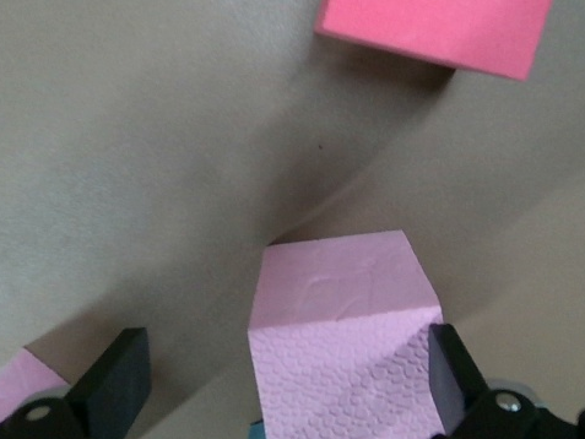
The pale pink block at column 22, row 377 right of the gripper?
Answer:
no
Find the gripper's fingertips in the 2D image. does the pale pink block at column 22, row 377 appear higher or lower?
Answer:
lower
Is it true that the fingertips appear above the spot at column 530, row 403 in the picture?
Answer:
yes
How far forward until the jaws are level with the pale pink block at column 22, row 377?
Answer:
roughly 43 millimetres
